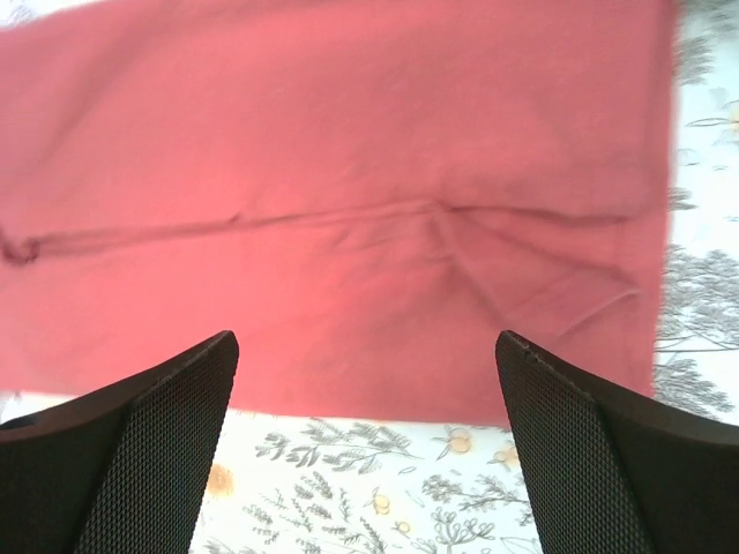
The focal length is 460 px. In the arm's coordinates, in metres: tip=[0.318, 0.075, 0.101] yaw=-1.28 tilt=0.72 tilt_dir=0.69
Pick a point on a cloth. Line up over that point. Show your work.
Cloth: pixel (360, 185)
Spot straight below the gripper: (424, 282)
Offset right in the image ~ -0.033 m
Offset up in the image ~ 0.049 m
Image right, in the arm's axes = (cos(yaw), sin(yaw)) = (cos(-1.28), sin(-1.28)) = (0.287, -0.958)
Image up, in the arm's axes = (-sin(yaw), cos(yaw)) = (0.958, 0.287)
Move = offset right * image right + offset up * image up = -0.033 * (0.287, -0.958) + 0.049 * (0.958, 0.287) = (0.037, 0.046) m
New position = tip + move = (0.318, 0.075) + (0.037, 0.046) = (0.355, 0.121) m
Distance to move = sqrt(0.037**2 + 0.046**2) = 0.059 m
Lined up already (within 0.02 m)? 0.059 >= 0.02, so no
